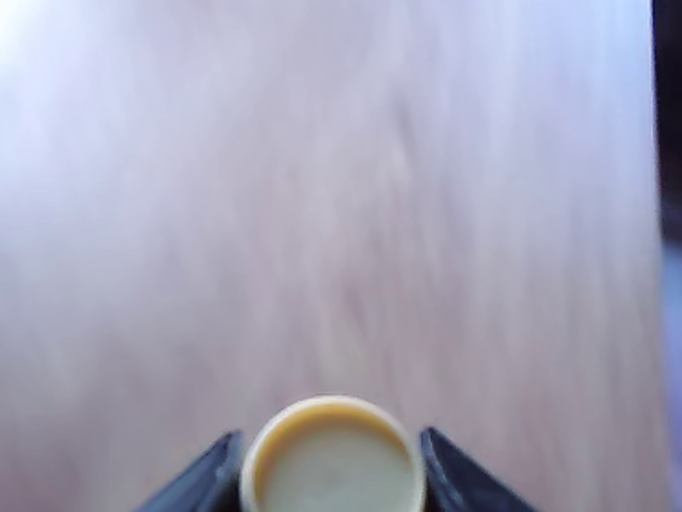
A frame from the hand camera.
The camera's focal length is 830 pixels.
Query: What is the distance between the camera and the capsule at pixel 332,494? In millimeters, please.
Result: 110 mm
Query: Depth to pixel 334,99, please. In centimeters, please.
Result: 36.4 cm
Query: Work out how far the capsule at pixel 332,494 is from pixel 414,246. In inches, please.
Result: 8.7 in
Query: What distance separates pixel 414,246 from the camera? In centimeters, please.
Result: 32.7 cm
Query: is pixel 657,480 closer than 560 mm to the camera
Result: Yep
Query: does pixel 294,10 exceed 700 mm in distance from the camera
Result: Nope
